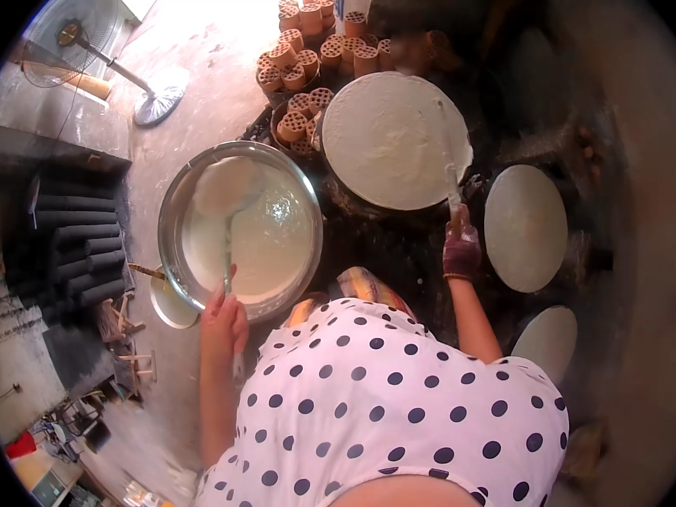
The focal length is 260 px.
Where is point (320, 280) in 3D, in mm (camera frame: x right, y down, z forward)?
(-97, 151, 1462)

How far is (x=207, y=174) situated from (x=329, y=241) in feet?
3.690

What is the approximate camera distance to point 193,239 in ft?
2.728

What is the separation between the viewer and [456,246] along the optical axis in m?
0.480

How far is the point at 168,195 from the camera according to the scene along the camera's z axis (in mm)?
680

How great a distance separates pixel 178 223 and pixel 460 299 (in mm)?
840

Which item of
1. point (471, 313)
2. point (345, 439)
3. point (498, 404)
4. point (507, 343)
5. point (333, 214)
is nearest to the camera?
point (498, 404)

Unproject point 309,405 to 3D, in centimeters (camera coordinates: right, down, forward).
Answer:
(-3.1, 15.6, 23.4)

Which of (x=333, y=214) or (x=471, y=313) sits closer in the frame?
(x=471, y=313)

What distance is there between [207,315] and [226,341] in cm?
4.9

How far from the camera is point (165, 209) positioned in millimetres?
685

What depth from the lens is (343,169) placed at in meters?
0.581

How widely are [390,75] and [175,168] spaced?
54.87 inches

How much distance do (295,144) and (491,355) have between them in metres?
0.954

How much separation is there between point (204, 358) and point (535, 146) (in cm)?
116.2

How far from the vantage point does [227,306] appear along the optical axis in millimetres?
342

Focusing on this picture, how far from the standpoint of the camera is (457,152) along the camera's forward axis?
568 mm

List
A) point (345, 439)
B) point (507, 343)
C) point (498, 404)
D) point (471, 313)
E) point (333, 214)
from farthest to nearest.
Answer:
point (333, 214)
point (507, 343)
point (471, 313)
point (345, 439)
point (498, 404)

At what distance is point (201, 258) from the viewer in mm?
842

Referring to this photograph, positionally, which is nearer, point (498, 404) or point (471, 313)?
point (498, 404)

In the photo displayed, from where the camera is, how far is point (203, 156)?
68.0 cm

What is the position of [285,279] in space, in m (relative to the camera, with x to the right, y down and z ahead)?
(-0.170, 0.084, 0.827)
